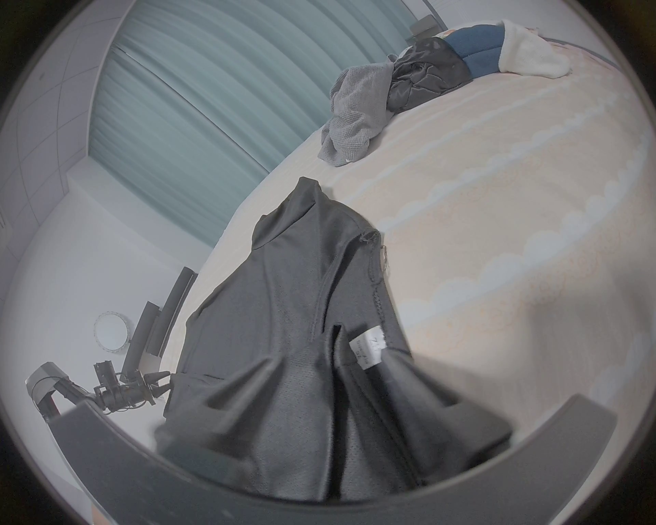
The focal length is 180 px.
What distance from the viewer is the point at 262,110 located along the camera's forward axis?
1.087m

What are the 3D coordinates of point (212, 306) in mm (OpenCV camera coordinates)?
(-268, 100, 361)

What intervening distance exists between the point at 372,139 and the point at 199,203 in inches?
88.94

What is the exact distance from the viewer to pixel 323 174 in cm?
31.8

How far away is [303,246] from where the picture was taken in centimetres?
20.7

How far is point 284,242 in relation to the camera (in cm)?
24.9

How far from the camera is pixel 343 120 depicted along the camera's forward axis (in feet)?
0.765

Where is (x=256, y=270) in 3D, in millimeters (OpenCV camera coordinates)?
(-112, 12, 269)

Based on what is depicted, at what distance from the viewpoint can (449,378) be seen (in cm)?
6.3

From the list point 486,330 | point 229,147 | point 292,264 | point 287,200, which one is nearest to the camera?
point 486,330

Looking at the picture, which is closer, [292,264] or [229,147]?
[292,264]

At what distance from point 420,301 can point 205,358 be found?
34.2 centimetres

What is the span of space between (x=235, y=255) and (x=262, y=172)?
54.36 inches

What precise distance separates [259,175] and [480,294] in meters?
1.839

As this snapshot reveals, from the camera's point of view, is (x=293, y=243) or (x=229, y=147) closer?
(x=293, y=243)

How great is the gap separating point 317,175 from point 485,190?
31.0cm

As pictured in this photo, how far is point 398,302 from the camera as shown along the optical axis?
0.339ft

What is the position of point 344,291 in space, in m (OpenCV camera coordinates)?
(0.013, 0.022, 0.134)

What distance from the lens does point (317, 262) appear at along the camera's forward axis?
16.6 cm

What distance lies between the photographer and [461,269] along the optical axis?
85 mm

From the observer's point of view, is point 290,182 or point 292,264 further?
point 290,182

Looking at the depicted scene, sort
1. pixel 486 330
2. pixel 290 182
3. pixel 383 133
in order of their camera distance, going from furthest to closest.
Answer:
1. pixel 290 182
2. pixel 383 133
3. pixel 486 330

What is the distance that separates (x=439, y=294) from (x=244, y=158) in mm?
1843
